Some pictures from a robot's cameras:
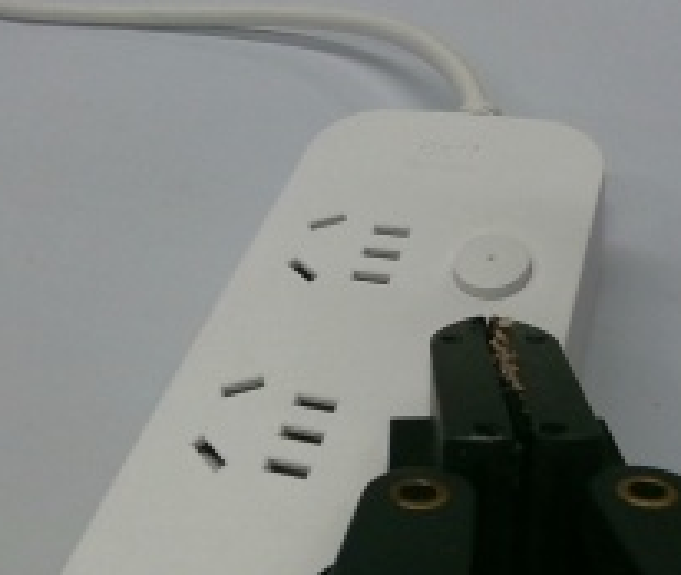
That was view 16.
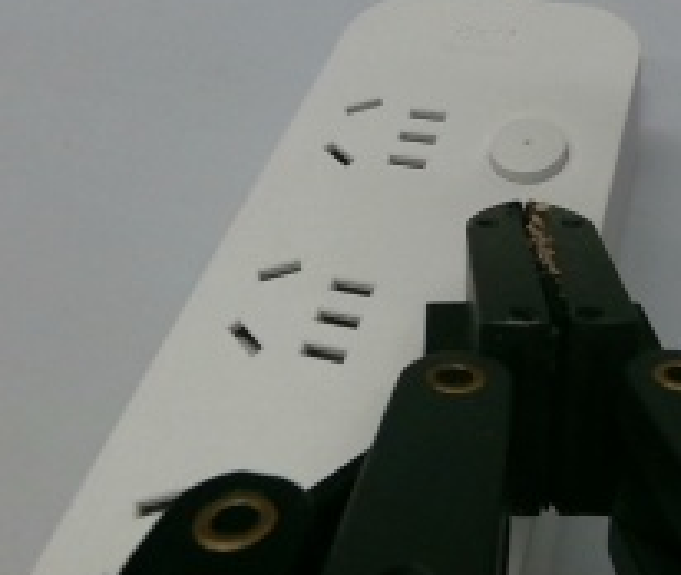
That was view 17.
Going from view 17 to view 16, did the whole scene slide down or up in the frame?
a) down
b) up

a) down

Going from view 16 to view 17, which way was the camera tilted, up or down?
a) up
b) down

b) down

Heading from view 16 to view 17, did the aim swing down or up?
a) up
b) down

b) down

